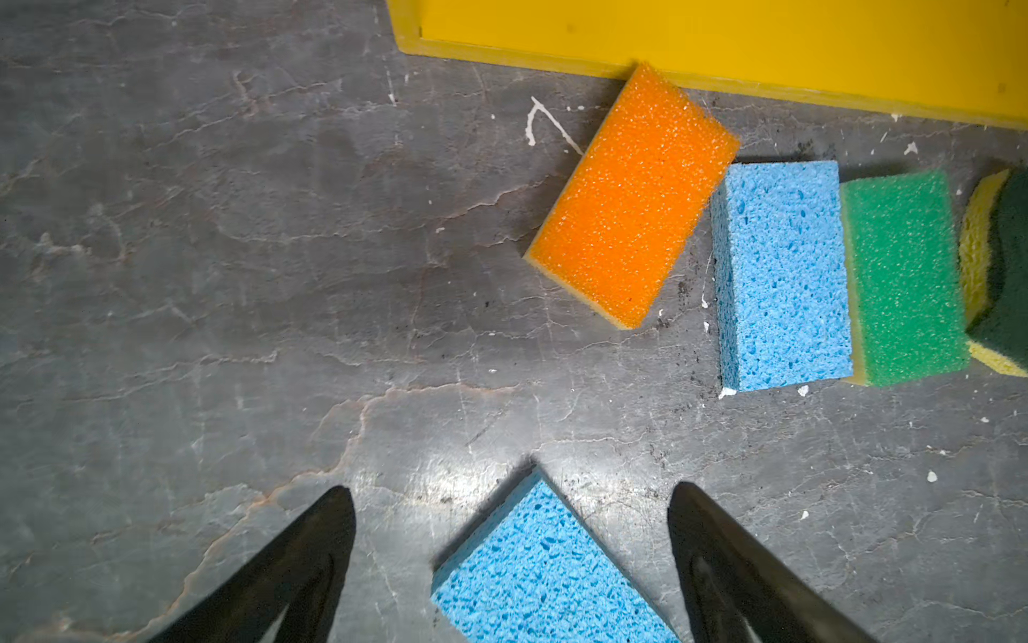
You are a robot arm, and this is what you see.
> How much is the width of the orange sponge seen at (651,170)? (Unit: millimetres)
69 millimeters.
> Looking at this photo, what's the depth of the stray light blue sponge seen at (779,251)? (Unit: millimetres)
206 millimeters.
> Would the stray light blue sponge seen at (779,251) make it through a 100 millimeters-wide passage?
Yes.
> Distance of the orange sponge seen at (651,170) from the lens? (Unit: millimetres)
190 millimeters.
